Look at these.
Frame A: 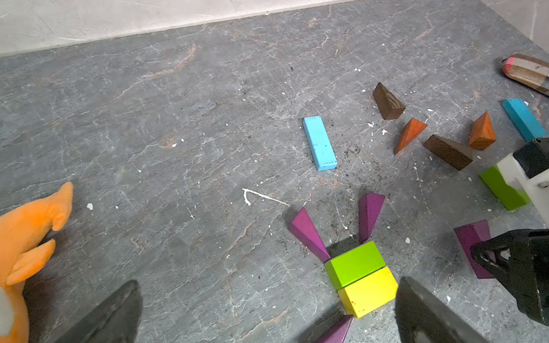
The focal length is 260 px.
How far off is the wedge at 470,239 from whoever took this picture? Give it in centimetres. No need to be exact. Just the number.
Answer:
33
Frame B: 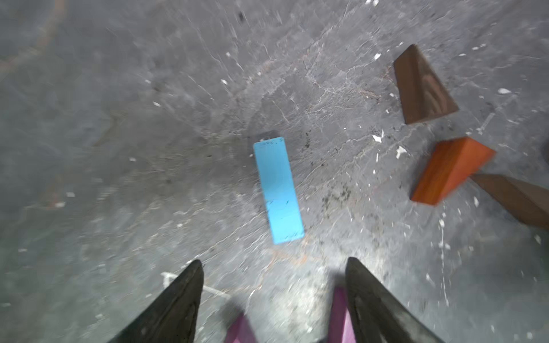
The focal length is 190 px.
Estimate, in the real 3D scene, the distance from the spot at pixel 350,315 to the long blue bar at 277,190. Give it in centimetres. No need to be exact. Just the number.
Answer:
10
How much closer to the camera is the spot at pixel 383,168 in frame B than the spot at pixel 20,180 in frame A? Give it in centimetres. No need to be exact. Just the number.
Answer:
15
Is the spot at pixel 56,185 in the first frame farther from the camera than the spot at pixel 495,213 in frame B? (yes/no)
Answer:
Yes
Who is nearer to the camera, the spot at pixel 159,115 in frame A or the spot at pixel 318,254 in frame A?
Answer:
spot at pixel 318,254 in frame A
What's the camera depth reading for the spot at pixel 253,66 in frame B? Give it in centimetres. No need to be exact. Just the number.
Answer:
19
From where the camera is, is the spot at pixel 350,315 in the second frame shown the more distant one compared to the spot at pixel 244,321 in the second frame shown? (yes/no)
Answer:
No
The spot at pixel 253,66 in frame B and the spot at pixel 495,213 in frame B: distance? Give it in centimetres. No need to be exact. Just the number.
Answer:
26
